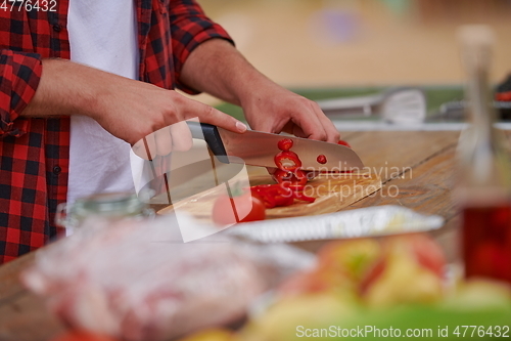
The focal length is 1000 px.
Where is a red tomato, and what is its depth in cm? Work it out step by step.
Position in the image: (238, 206)
Opposite edges: (213, 212), (264, 206)
Apparent size = √((264 - 213)² + (212 - 206)²) = 51 px
Physical size ≈ 5.7 cm
Distance from the camera = focal length × physical size / apparent size = 1000 × 5.7 / 51 = 111.8 cm
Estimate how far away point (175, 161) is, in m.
1.448
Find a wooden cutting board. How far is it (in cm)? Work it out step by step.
Position in the image: (319, 189)
Opposite edges: (157, 212), (380, 187)
Apparent size = √((380 - 157)² + (212 - 187)²) = 224 px
Physical size ≈ 27.6 cm
Distance from the camera = focal length × physical size / apparent size = 1000 × 27.6 / 224 = 123.2 cm
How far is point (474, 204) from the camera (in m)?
0.780
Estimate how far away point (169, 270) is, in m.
0.790
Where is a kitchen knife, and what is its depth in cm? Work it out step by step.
Position in the image: (269, 148)
Opposite edges: (193, 136), (363, 165)
Apparent size = √((363 - 193)² + (165 - 136)²) = 172 px
Physical size ≈ 22.1 cm
Distance from the camera = focal length × physical size / apparent size = 1000 × 22.1 / 172 = 128.5 cm
